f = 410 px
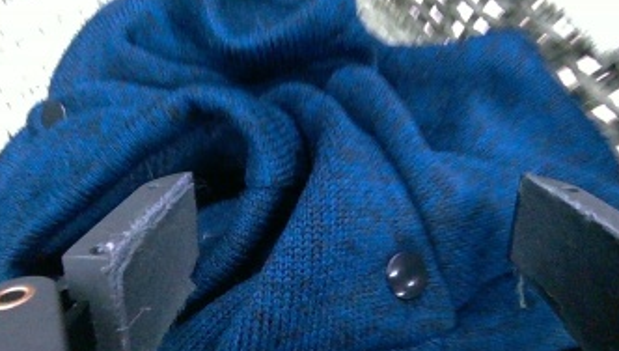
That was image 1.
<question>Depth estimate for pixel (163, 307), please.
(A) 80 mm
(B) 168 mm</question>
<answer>A</answer>
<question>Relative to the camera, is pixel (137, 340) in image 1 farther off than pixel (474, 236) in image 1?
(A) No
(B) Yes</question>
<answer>A</answer>
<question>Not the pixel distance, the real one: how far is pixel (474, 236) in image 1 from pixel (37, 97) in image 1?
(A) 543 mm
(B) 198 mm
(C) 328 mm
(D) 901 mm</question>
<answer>B</answer>
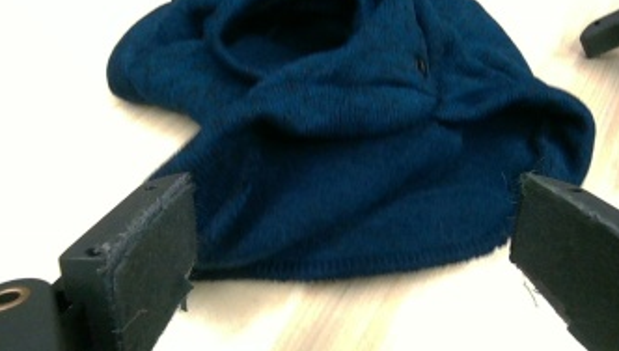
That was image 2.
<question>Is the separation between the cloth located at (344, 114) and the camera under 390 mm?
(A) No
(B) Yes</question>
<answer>B</answer>
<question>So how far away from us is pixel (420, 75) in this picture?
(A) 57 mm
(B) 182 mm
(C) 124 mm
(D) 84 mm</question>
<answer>B</answer>
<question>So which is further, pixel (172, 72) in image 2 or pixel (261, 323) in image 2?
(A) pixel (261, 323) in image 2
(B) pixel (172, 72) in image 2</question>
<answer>B</answer>
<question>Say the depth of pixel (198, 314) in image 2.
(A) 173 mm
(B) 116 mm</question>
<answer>A</answer>
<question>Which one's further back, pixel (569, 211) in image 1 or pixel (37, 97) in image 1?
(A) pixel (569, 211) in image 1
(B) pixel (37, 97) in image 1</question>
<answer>B</answer>
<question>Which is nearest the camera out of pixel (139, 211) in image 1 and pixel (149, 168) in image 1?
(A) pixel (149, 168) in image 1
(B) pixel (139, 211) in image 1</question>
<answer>B</answer>
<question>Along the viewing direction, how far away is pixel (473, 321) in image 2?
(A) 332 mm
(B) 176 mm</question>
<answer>B</answer>
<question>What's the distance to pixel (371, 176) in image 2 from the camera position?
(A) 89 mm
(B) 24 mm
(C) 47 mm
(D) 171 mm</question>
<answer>D</answer>
